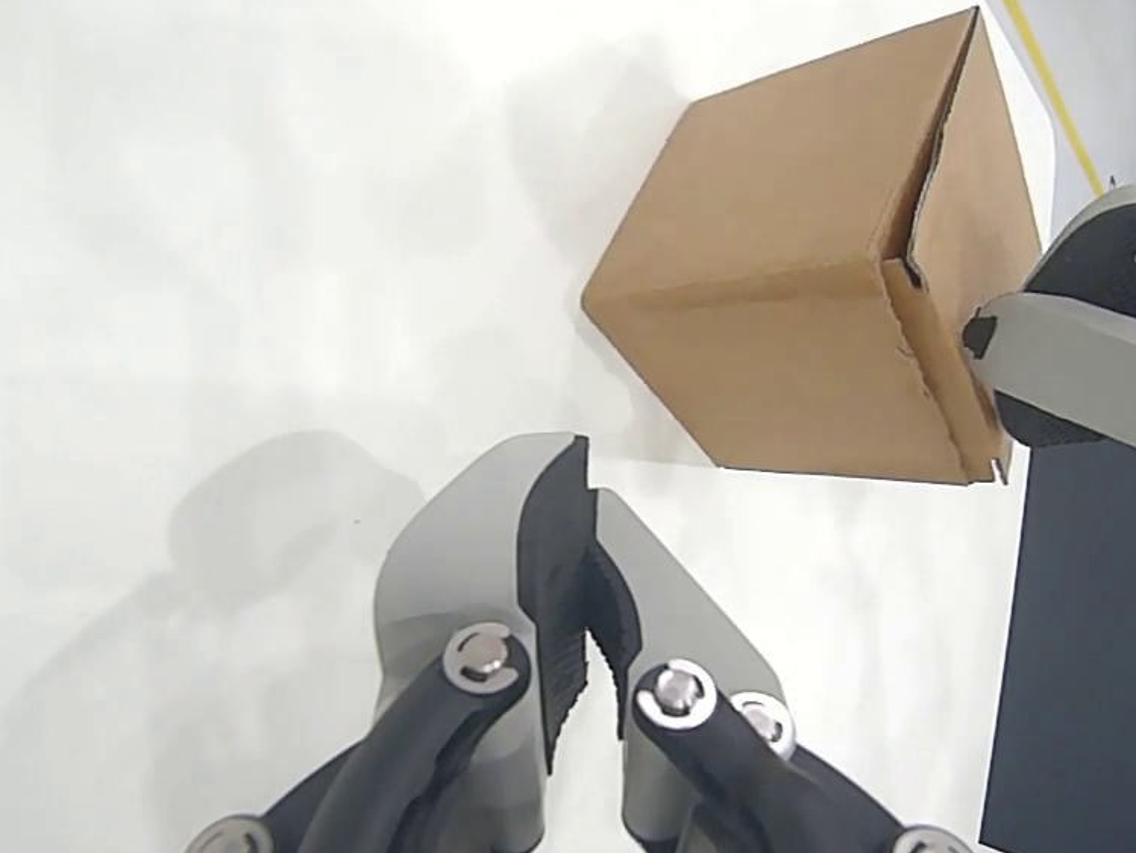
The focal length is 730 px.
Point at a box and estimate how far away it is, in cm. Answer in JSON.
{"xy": [795, 273], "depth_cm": 14.9}
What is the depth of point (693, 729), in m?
0.080
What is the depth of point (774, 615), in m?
0.278
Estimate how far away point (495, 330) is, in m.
0.170
